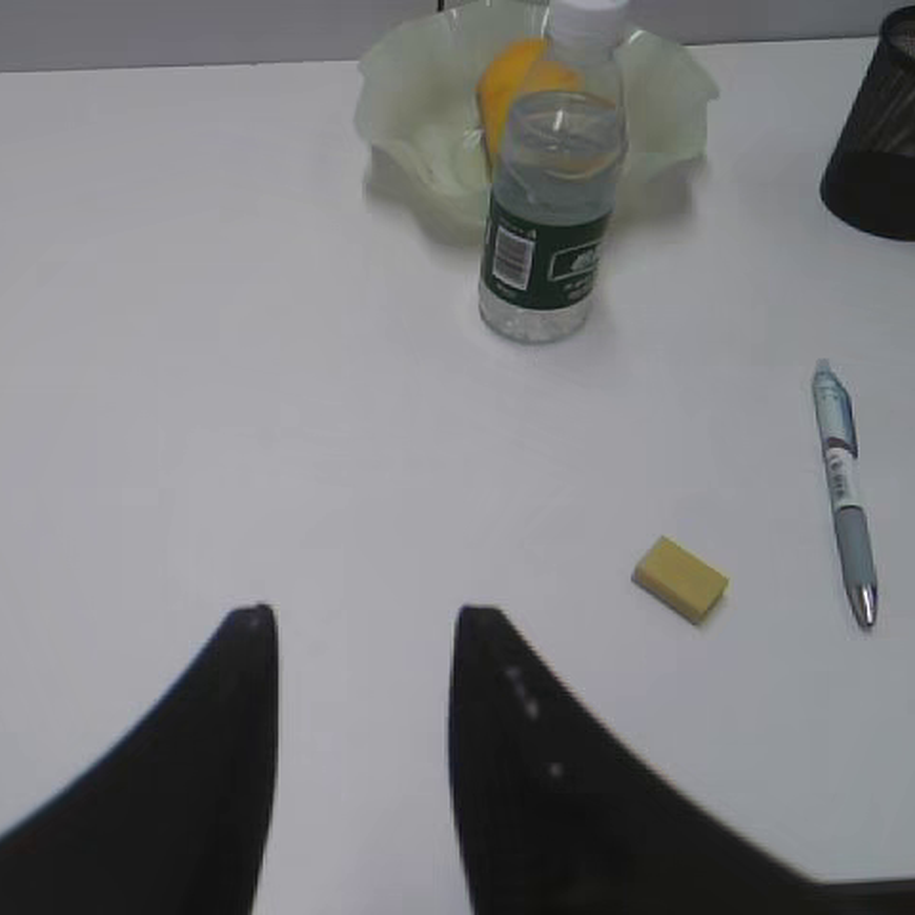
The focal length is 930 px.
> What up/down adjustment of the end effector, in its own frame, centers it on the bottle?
up 0.012m
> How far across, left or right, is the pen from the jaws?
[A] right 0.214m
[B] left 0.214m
[A] right 0.214m
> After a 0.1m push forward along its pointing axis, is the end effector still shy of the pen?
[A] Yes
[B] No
[A] Yes
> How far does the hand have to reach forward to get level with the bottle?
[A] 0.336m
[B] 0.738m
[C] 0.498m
[A] 0.336m
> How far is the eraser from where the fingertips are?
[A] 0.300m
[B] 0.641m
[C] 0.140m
[A] 0.300m
